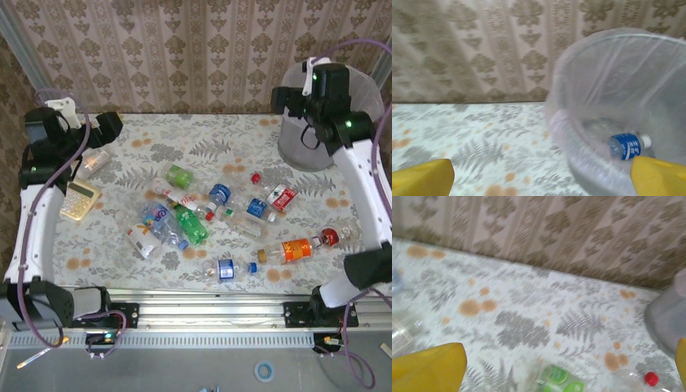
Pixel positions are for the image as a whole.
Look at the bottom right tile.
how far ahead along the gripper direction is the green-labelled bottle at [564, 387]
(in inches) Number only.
7.2
